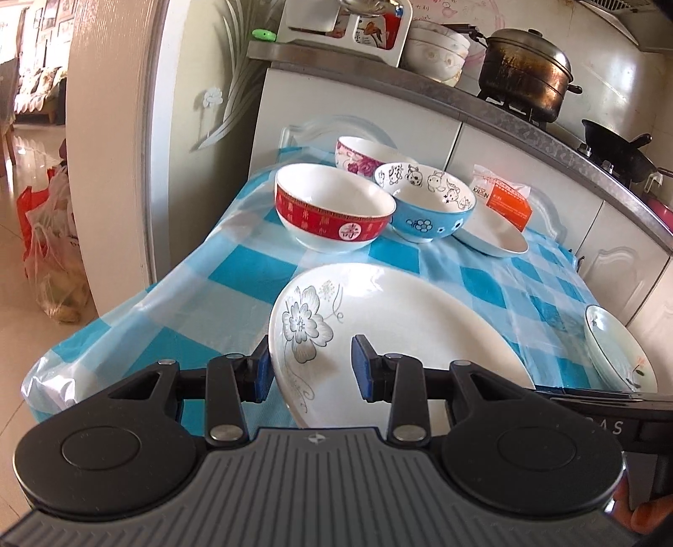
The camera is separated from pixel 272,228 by 0.293 m.
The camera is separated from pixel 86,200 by 0.475 m.
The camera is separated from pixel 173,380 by 0.079 m.
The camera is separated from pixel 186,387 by 0.087 m.
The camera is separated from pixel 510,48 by 0.521 m.
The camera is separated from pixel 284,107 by 0.565 m.
